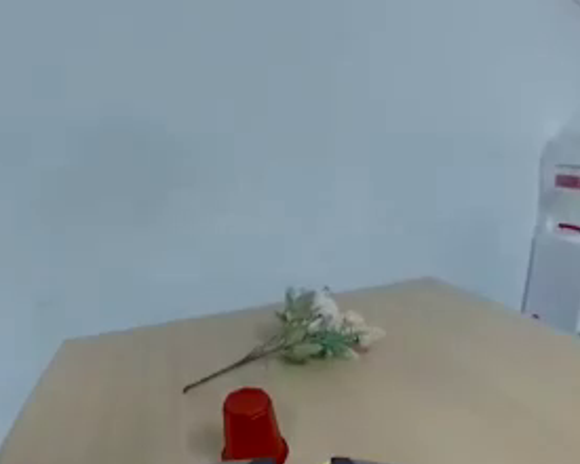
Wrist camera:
Estimate depth: the spot at 182,414. Give it in centimetres. Number only.
Answer:
37.0
Estimate depth: the spot at 298,169. Give it in centimetres. Number only.
Answer:
86.7
Estimate depth: the spot at 538,249. Give it in centimetres. Number only.
Answer:
123.4
